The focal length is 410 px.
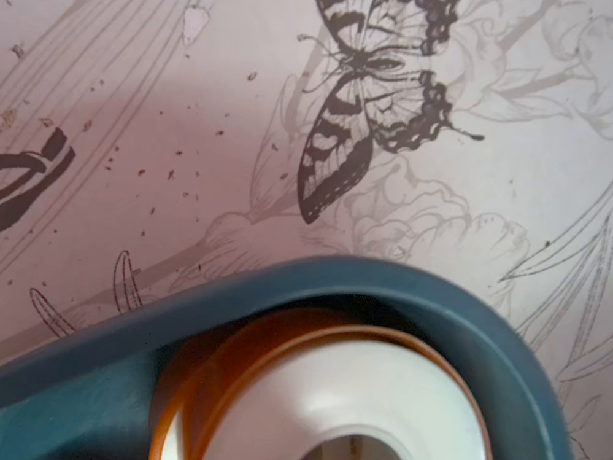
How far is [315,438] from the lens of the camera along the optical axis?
81mm

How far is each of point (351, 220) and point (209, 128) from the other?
2.10 inches

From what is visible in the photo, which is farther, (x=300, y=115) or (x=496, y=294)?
(x=496, y=294)

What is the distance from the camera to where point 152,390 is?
0.12m

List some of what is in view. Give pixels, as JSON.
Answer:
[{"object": "tilted roll", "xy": [341, 414]}, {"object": "storage box", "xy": [282, 279]}]

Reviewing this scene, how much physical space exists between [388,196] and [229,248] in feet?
0.18

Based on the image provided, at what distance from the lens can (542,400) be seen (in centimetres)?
8.7

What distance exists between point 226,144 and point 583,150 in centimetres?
12.3

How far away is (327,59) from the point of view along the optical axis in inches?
5.32

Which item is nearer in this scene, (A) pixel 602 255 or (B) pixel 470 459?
(B) pixel 470 459

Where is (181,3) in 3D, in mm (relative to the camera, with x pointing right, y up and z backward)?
(-37, 61, -119)

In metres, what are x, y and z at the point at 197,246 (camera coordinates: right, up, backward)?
(-0.035, -0.005, -0.126)

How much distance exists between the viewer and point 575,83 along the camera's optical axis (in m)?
0.16

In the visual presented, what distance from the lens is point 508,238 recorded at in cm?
16.1

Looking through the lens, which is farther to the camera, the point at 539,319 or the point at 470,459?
the point at 539,319

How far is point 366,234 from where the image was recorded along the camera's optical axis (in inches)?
5.67

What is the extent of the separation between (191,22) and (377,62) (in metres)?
0.06

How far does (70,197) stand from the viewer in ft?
0.37
